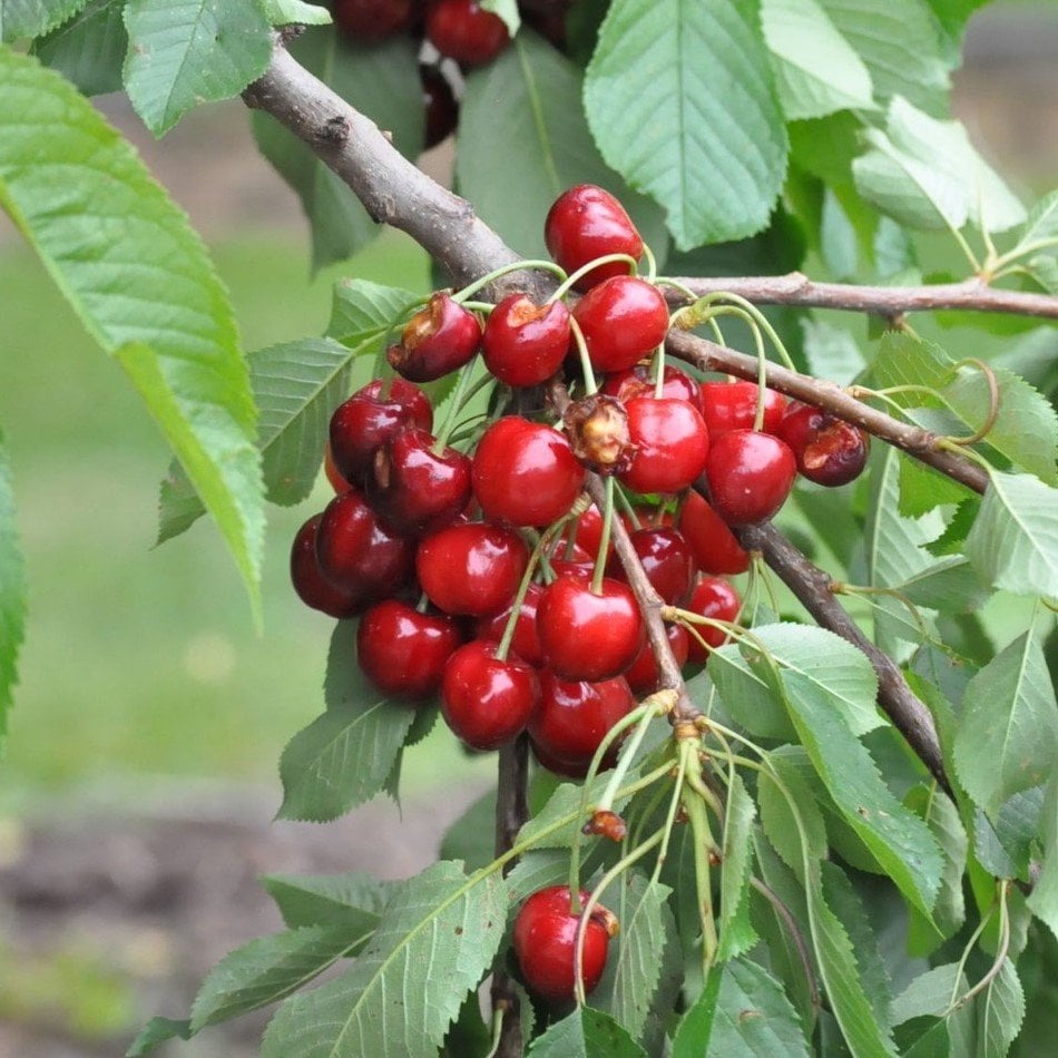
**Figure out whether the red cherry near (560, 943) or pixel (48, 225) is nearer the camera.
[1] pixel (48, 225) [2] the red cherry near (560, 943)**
[1] pixel (48, 225)

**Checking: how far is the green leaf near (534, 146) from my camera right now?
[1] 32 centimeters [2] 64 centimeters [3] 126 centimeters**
[2] 64 centimeters

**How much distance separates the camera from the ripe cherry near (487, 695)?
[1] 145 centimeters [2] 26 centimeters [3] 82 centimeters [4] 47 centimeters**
[4] 47 centimeters

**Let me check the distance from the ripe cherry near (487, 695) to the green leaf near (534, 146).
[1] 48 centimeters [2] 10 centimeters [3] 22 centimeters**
[3] 22 centimeters

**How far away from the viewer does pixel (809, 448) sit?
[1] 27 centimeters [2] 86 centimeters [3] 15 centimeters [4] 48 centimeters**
[4] 48 centimeters

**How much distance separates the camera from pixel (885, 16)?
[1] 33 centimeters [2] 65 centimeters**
[2] 65 centimeters

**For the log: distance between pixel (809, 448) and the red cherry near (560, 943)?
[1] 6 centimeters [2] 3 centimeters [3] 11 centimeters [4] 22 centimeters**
[3] 11 centimeters

